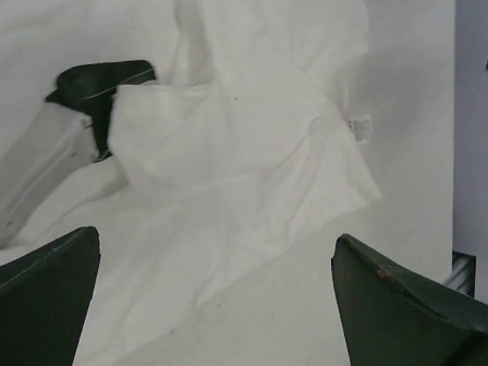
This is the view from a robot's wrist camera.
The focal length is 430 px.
The small sewn label near x=360, y=126 sits toward which compass direction, west or east, if this photo was taken with the camera level and looking north?
a. east
b. west
Answer:
a
The small sewn label near x=360, y=126 would fall on which page of a book spread, left or right, if the image is printed as-is?
a. left
b. right
Answer:
b
